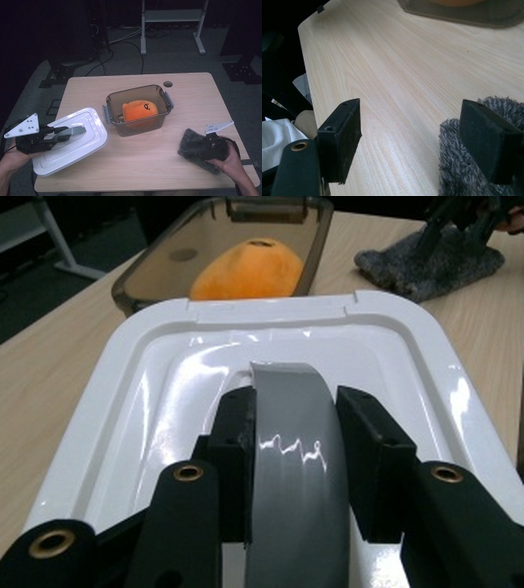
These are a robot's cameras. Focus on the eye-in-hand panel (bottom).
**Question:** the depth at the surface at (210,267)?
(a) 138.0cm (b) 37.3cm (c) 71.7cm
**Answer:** b

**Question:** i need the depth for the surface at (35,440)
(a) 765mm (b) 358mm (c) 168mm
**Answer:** b

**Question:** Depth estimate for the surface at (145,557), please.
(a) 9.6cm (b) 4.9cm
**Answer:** b

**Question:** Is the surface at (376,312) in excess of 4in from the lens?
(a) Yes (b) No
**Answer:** a

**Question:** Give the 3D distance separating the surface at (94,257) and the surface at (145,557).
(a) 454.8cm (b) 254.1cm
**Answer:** b

